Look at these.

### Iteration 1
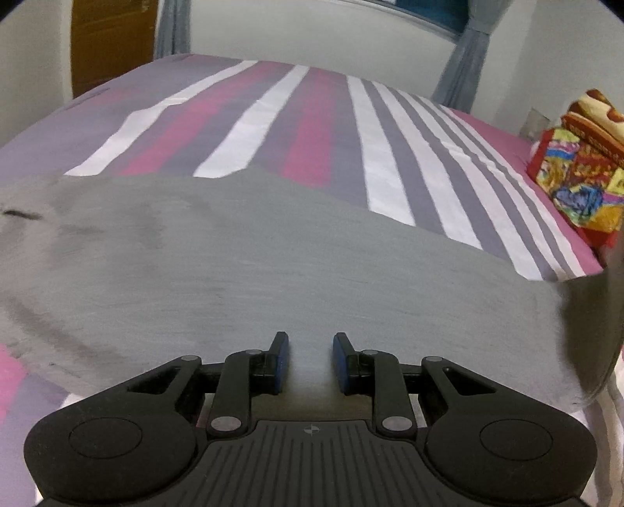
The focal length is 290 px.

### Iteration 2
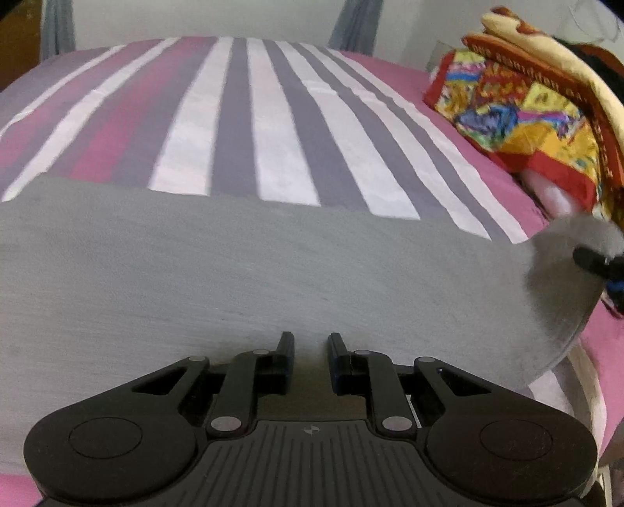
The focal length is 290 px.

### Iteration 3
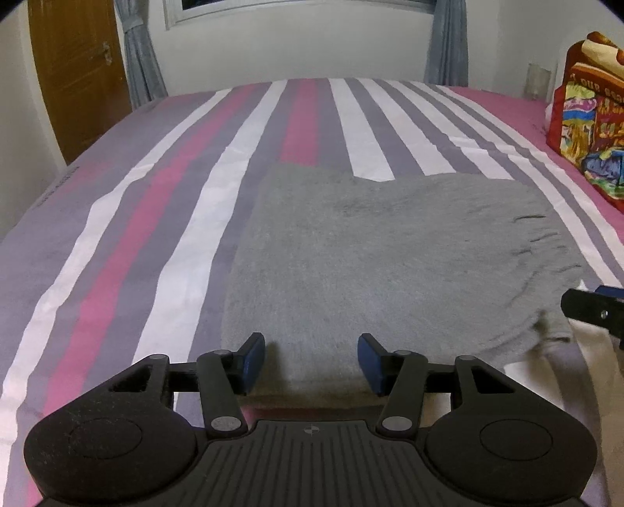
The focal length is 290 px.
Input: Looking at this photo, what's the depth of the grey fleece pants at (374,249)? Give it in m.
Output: Approx. 0.231m.
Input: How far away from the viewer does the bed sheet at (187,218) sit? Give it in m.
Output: Approx. 0.326m.
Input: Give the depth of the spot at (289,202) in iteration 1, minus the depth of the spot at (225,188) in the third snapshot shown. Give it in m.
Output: -0.088m.
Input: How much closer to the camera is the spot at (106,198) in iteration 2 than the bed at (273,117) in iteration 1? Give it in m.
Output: 0.261m.
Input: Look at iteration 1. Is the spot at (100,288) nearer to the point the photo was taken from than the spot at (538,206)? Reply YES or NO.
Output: YES.
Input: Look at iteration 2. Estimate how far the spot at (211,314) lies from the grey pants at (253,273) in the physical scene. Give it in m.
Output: Approx. 0.043m.
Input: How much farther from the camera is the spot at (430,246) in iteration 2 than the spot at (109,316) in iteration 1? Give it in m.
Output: 0.101m.
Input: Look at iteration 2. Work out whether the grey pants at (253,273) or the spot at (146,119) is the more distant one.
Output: The spot at (146,119).
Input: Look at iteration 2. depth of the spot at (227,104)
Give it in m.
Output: Approx. 0.357m.
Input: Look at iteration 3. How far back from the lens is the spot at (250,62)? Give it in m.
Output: Approx. 1.395m.
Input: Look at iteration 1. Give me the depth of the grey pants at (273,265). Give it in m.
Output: Approx. 0.225m.
